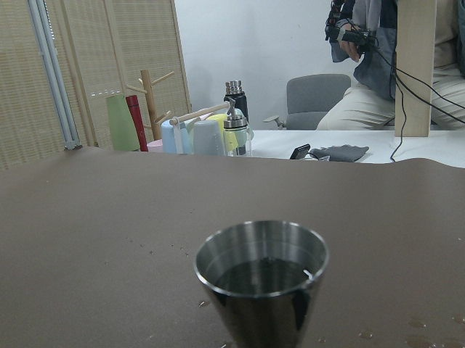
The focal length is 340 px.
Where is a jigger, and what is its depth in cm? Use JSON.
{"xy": [260, 268], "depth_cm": 13.7}
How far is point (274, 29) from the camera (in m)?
2.432
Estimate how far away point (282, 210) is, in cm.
41.6
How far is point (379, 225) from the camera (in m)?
0.352
